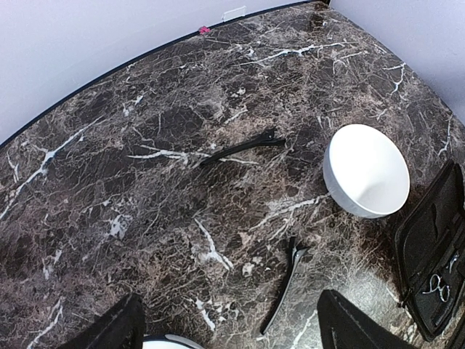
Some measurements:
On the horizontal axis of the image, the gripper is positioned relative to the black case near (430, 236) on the left.
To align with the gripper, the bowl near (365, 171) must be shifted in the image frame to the left.
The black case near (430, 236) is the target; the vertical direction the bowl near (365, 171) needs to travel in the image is down.
